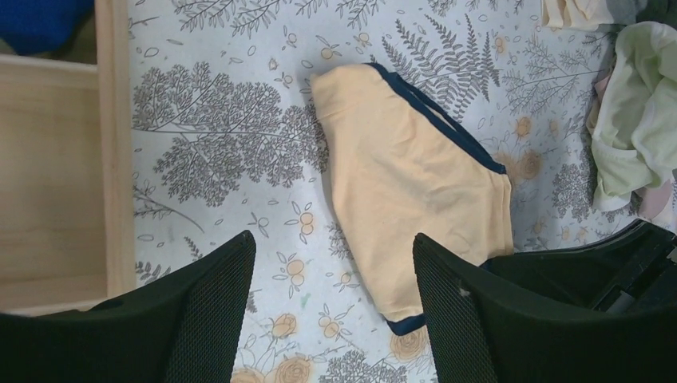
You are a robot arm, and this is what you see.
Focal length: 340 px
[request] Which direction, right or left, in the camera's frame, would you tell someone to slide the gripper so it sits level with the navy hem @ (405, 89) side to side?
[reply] right
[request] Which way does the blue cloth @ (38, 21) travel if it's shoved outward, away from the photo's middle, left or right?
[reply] left
